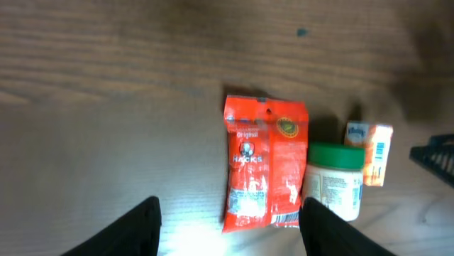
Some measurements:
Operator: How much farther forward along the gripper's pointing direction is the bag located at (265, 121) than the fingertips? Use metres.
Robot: Something like 0.180 metres.
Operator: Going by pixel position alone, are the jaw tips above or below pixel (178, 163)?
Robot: In the frame, the jaw tips are below pixel (178, 163).
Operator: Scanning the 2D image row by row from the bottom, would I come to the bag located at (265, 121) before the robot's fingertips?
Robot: No.
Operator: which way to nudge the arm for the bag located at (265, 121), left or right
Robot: Looks like right.
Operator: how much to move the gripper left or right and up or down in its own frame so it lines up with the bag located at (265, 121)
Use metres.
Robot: The gripper should go 0.044 metres right and 0.042 metres down.
